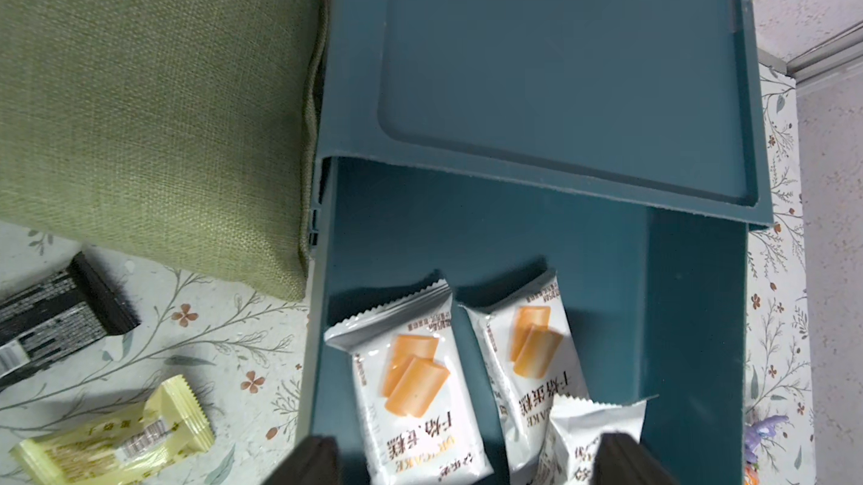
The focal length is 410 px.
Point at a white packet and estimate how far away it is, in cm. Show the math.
Pixel: (427, 459)
Edge pixels: (361, 428), (470, 400)
Span in pixels = √((470 − 361)² + (428 − 400)²) = 113 px
Real span ≈ 4.6 cm
Distance from the camera = focal length × real span / span in pixels = 410 × 4.6 / 113 = 16.7 cm
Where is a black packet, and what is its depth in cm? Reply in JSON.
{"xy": [6, 341], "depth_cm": 22.9}
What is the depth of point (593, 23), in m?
0.158
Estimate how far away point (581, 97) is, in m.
0.150
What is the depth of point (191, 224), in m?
0.212
